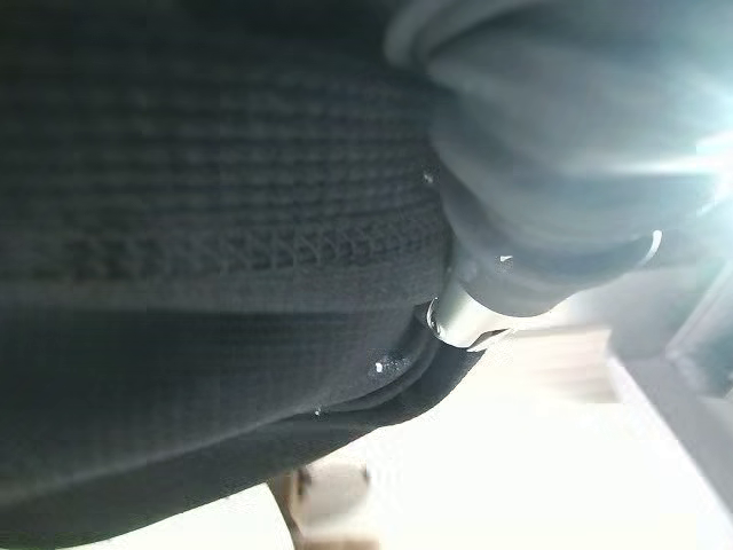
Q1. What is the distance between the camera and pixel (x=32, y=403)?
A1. ~61 millimeters.

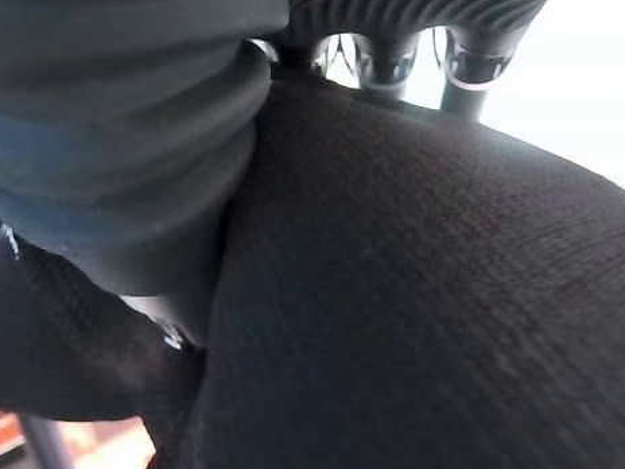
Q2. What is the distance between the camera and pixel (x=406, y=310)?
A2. ~63 millimeters.

